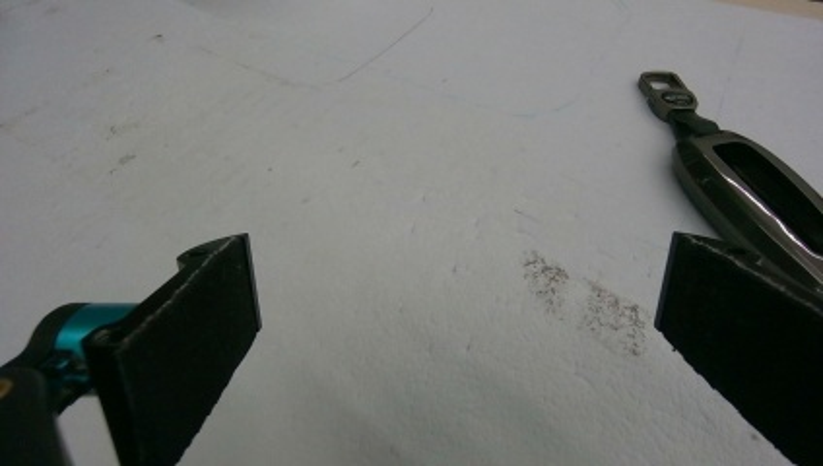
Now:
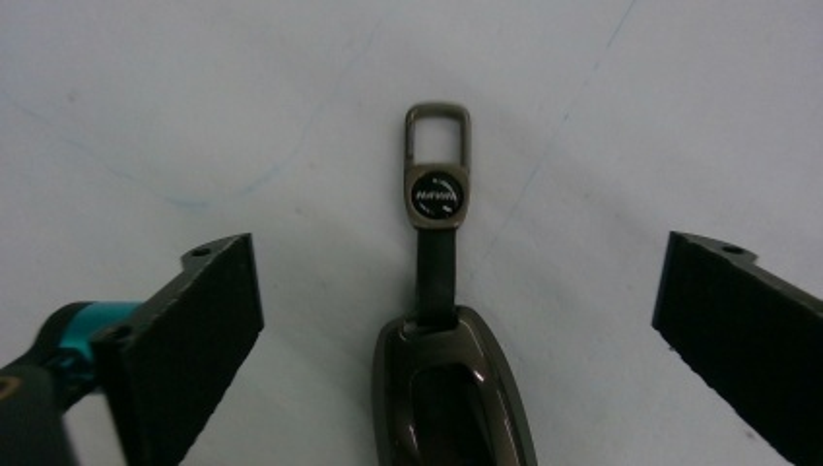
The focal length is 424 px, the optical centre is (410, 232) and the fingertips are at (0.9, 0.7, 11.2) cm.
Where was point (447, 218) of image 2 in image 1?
[687, 105]
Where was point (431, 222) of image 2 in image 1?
[679, 107]
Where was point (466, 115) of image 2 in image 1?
[674, 75]
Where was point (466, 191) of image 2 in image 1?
[692, 96]
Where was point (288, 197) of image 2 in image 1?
[581, 112]
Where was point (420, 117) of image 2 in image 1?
[648, 78]
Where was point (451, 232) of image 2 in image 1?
[691, 111]
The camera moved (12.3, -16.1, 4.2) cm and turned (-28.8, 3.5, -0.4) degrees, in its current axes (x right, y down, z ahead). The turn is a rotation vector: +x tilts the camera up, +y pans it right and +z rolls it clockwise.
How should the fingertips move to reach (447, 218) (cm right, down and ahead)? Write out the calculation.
In image 1: (687, 105)
Lens distortion: small
Corrected for the turn = (687, 105) rotated by (28.8, -3.5, 0.4) degrees = (742, -181)
Shift in y = -181 - 218 = -399 px
Pixels from centre = -181 - 232 = -413 px
Depth = (focal length * move down - pixels from centre * move ahead) / shift = (424 * (-16.1) - (-413) * 4.2) / (-399) = (-6826.4 - (-1734.6)) / (-399) = -5091.8 / (-399) = 12.8 cm
Right of the camera = (x - centre x) * depth / focal length = (447 - 410) * 12.8 / 424 = 1.1 cm
Down from the camera = (y - centre y) * depth / focal length = (218 - 232) * 12.8 / 424 = -0.4 cm
Offset = (right, down, depth) - fingertips = (1.1, -0.4, 12.8) - (0.9, 0.7, 11.2) = (0.2, -1.1, 1.6) cm
Is that point where the fingertips would close? no
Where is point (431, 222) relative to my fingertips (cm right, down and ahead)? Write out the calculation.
In image 1: (679, 107)
Lens distortion: small
Corrected for the turn = (679, 107) rotated by (28.8, -3.5, 0.4) degrees = (731, -178)
Shift in y = -178 - 222 = -400 px
Pixels from centre = -178 - 232 = -410 px
Depth = (focal length * move down - pixels from centre * move ahead) / shift = (424 * (-16.1) - (-410) * 4.2) / (-400) = (-6826.4 - (-1722)) / (-400) = -5104.4 / (-400) = 12.8 cm
Right of the camera = (x - centre x) * depth / focal length = (431 - 410) * 12.8 / 424 = 0.6 cm
Down from the camera = (y - centre y) * depth / focal length = (222 - 232) * 12.8 / 424 = -0.3 cm
Offset = (right, down, depth) - fingertips = (0.6, -0.3, 12.8) - (0.9, 0.7, 11.2) = (-0.3, -1.0, 1.6) cm
Is that point where the fingertips would close? no
